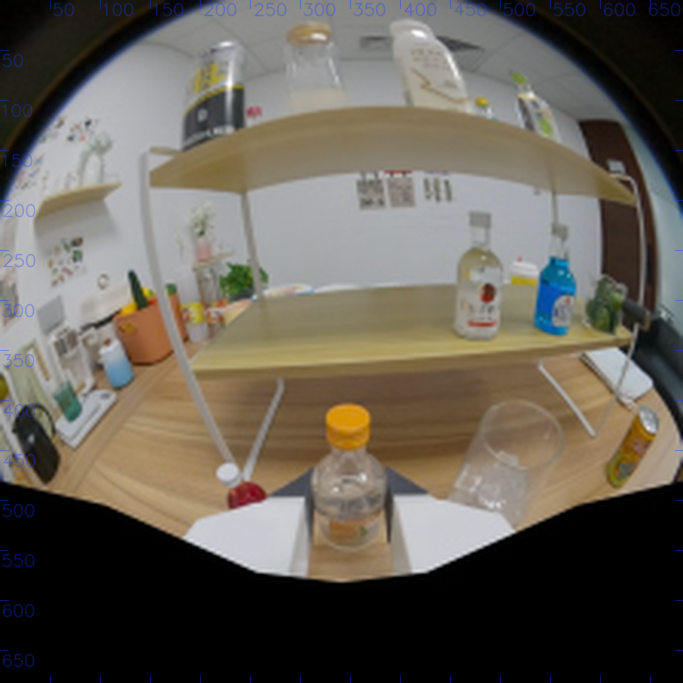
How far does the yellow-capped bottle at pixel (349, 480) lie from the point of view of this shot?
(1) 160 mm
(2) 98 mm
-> (2)
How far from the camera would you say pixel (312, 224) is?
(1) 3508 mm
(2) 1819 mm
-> (2)
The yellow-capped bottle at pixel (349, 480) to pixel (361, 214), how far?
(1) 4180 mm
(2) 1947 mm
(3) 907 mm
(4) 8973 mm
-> (2)
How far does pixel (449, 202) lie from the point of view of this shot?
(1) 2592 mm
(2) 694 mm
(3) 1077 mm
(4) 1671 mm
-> (4)
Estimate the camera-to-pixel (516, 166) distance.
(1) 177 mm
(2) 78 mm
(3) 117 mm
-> (1)
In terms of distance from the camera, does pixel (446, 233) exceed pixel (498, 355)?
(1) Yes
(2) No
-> (1)
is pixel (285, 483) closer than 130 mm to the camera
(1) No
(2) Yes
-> (1)
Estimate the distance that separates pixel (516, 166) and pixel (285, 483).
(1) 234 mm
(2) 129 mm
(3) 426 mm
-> (3)
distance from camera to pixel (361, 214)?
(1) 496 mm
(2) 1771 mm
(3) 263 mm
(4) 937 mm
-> (2)
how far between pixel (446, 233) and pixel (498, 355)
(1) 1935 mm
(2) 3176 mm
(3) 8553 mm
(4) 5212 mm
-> (1)
